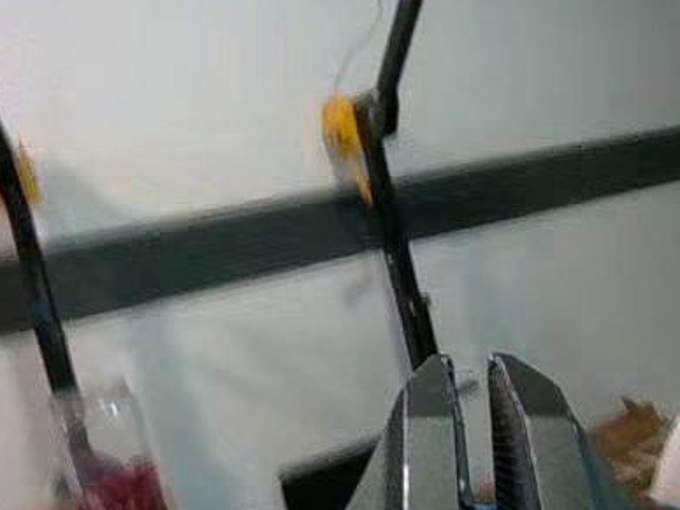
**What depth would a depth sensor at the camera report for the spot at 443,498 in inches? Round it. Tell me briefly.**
Somewhere near 3 inches.

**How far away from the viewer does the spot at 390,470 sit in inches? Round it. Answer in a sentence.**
It's 3 inches away.

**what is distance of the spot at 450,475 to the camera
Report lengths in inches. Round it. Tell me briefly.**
Depth: 3 inches.

